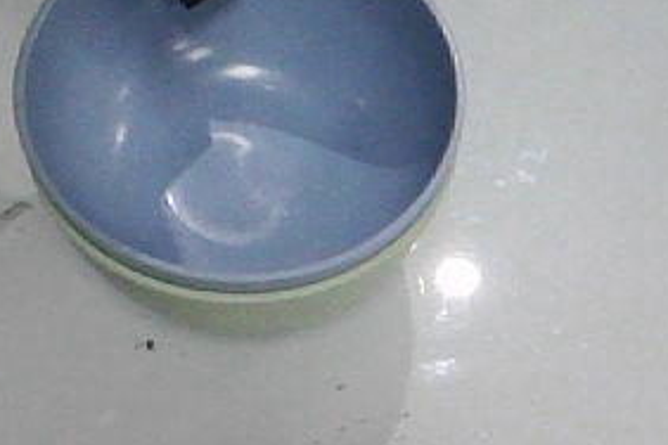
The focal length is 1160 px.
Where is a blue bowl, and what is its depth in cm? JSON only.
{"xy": [249, 140], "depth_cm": 40.8}
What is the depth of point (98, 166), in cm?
38.0
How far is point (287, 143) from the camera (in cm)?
40.7
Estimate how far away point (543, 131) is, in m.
0.441
